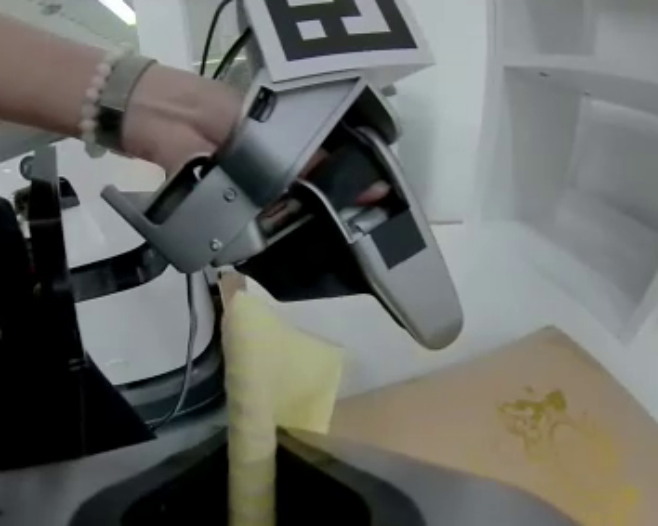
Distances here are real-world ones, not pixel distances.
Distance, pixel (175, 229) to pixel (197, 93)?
6.9 cm
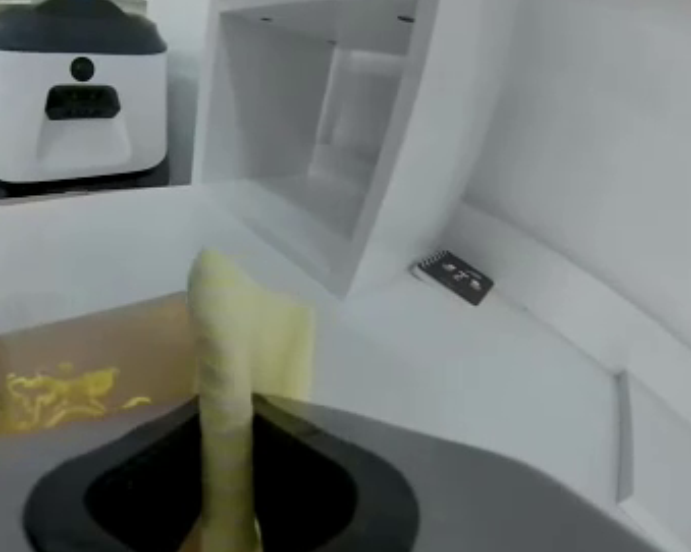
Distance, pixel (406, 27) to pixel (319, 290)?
26.3 cm
